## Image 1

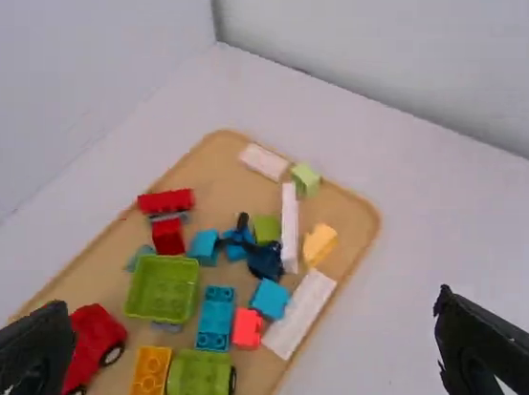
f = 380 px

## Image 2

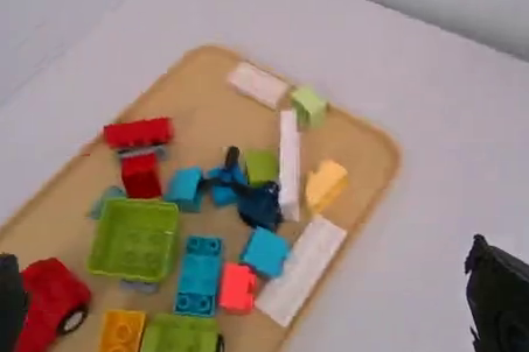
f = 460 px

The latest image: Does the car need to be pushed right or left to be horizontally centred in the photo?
right
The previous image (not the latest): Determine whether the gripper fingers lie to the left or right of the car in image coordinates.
right
